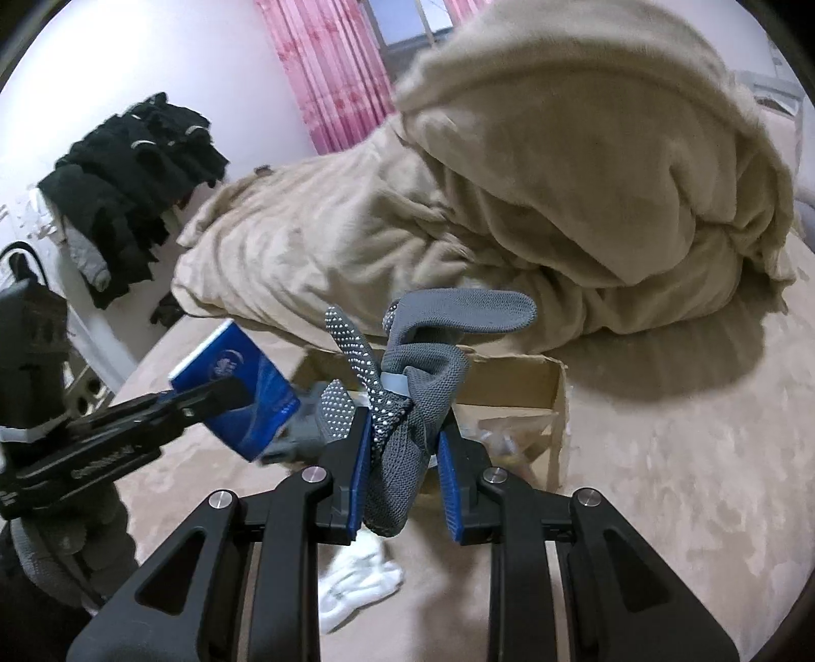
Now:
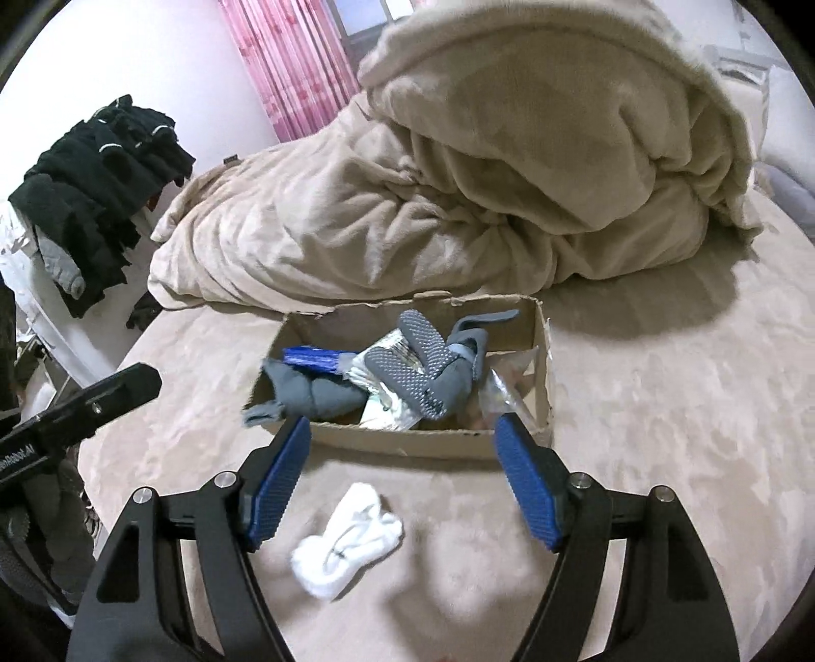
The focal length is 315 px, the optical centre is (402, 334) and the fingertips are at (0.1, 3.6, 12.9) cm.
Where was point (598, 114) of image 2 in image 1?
[645, 169]
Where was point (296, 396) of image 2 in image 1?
[310, 434]
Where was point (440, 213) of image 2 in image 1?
[470, 255]
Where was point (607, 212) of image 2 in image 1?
[643, 268]
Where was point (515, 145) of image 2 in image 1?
[553, 195]
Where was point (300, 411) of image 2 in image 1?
[314, 449]
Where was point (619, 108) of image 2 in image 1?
[668, 164]
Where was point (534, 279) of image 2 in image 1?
[561, 332]
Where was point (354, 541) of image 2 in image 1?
[353, 586]
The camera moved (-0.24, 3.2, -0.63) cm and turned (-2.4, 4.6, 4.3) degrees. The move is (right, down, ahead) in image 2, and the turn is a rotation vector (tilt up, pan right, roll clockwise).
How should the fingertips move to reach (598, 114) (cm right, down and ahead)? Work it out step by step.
Same point in image 1: (645, 169)
Lens distortion: too large to triangulate
Depth by eye ~ 13.8 cm
Right of the camera ~ 12.9 cm
Down from the camera ~ -14.4 cm
From the fingertips = (right, down, depth) - fingertips = (12.9, -14.4, 13.8) - (0.1, 3.6, 12.9) = (12.8, -18.0, 0.9) cm
Is that point where the fingertips would close? no
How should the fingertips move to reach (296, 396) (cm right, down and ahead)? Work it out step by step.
Same point in image 1: (310, 434)
Lens distortion: too large to triangulate
Depth by eye ~ 25.0 cm
Right of the camera ~ -8.9 cm
Down from the camera ~ 5.2 cm
From the fingertips = (right, down, depth) - fingertips = (-8.9, 5.2, 25.0) - (0.1, 3.6, 12.9) = (-9.0, 1.6, 12.1) cm
Is that point where the fingertips would close? no
